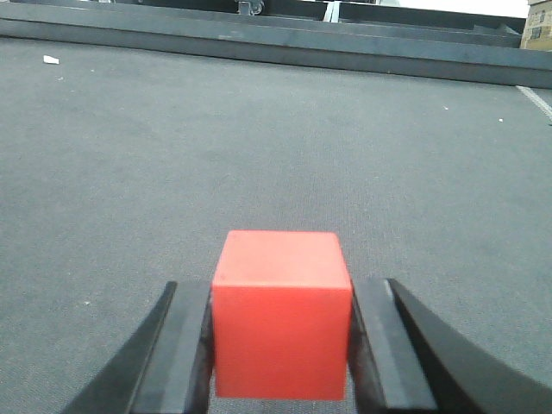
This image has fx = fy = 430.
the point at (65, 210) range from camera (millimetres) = 481
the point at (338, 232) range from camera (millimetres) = 472
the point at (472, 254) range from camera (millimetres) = 454
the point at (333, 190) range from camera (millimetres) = 546
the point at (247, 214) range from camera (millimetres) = 494
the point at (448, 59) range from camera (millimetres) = 918
